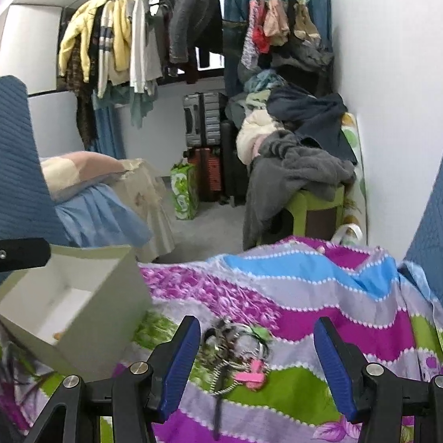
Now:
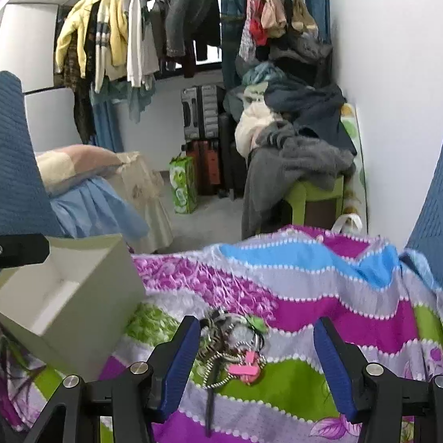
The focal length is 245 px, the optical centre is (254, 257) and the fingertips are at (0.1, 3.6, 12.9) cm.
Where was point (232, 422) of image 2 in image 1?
[238, 427]
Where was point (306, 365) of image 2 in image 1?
[308, 372]
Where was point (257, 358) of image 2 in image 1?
[261, 366]
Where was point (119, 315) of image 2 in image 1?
[126, 323]
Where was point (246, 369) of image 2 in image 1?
[251, 376]
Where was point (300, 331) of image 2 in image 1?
[302, 340]
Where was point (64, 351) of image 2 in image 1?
[74, 359]
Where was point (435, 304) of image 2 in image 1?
[431, 315]
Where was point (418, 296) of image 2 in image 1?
[415, 307]
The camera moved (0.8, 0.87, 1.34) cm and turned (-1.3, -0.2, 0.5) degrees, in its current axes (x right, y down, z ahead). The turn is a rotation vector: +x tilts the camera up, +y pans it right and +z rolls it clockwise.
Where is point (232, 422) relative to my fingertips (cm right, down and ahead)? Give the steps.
In image 1: (238, 427)
Lens distortion: too large to triangulate
Depth ~ 19.9 cm
Right of the camera ~ -2.2 cm
Down from the camera ~ 16.2 cm
From the fingertips = (right, down, depth) - fingertips = (-2.2, 16.2, 19.9) - (0.1, 3.6, 12.9) = (-2.3, 12.6, 7.0) cm
Is that point where the fingertips would close? no
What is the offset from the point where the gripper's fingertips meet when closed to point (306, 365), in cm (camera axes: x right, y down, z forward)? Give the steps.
In image 1: (308, 372)
Lens distortion: too large to triangulate
Depth ~ 24.7 cm
Right of the camera ~ 5.7 cm
Down from the camera ~ 11.9 cm
From the fingertips = (right, down, depth) - fingertips = (5.7, 11.9, 24.7) - (0.1, 3.6, 12.9) = (5.6, 8.3, 11.8) cm
Is that point where the fingertips would close? no
